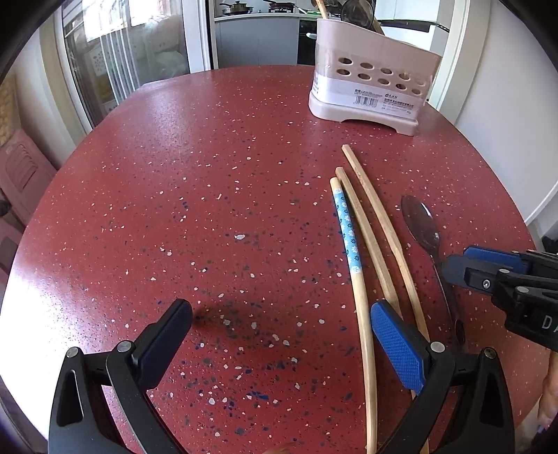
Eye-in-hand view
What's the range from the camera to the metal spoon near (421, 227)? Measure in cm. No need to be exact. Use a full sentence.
From where the picture was taken, the metal spoon near (421, 227) is about 15 centimeters away.
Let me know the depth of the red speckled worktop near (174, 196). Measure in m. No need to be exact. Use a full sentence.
Looking through the camera, the red speckled worktop near (174, 196) is about 0.16 meters away.
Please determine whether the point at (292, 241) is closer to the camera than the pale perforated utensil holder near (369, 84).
yes
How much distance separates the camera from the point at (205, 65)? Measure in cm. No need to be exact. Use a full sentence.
Relative to the camera, the point at (205, 65) sits at a depth of 43 centimeters.
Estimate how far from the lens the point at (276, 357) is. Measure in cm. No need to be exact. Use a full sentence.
The point at (276, 357) lies at roughly 10 centimeters from the camera.
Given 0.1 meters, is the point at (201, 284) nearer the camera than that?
no
